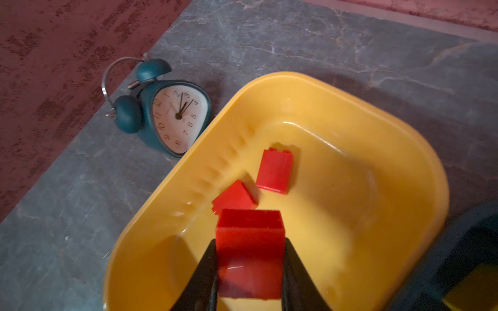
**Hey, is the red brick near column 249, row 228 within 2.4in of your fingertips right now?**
Yes.

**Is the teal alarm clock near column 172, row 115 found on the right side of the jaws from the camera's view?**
No.

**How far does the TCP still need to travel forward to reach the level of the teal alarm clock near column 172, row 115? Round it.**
5in.

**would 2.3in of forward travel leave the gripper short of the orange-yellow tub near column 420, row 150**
No.

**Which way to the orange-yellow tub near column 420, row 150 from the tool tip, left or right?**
Right.

